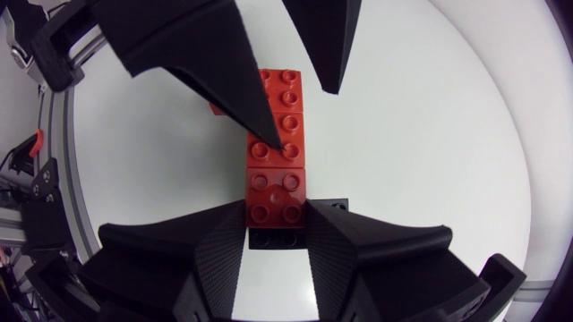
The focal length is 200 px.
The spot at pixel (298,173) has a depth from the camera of 11.0 centimeters.
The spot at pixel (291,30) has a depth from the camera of 23.4 centimeters.
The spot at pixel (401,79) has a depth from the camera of 23.1 centimeters.
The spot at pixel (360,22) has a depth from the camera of 25.6 centimeters.
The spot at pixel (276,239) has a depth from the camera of 11.4 centimeters.
